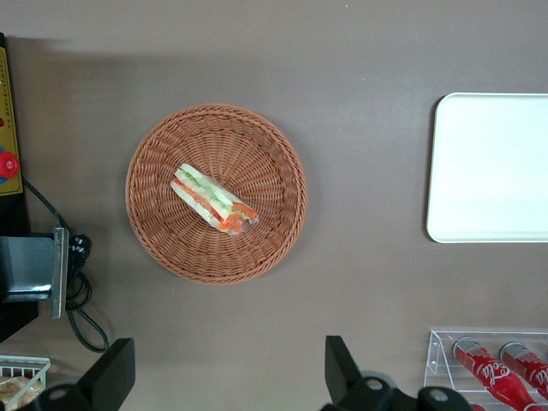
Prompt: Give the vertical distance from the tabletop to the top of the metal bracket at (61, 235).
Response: 7.6 cm

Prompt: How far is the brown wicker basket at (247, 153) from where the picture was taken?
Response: 56.6 cm

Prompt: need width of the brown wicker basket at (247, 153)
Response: 28.9 cm

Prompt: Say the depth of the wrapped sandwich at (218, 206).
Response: 47.7 cm

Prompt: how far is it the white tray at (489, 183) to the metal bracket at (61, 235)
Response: 73.8 cm

